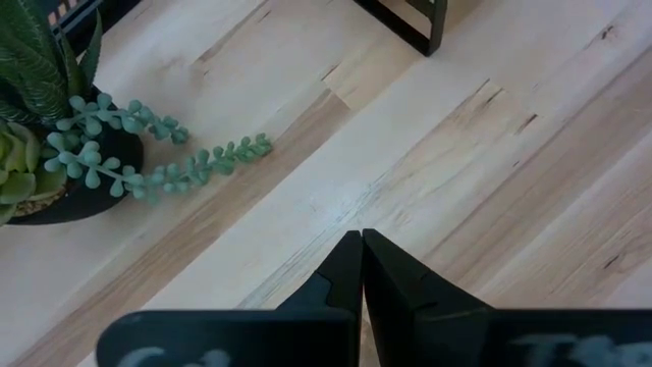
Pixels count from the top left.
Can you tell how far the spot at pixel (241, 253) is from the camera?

Depth: 0.219 m.

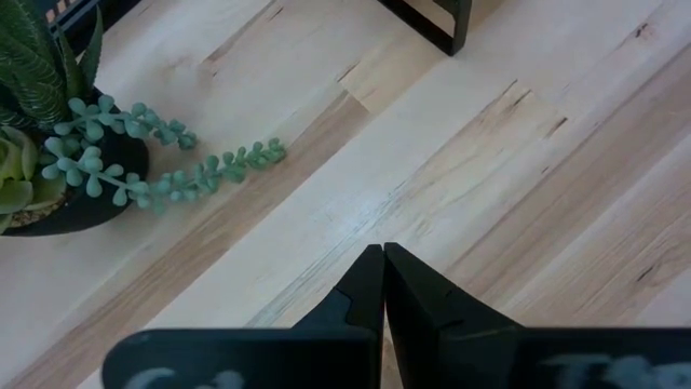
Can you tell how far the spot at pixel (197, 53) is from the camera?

Depth: 0.269 m.

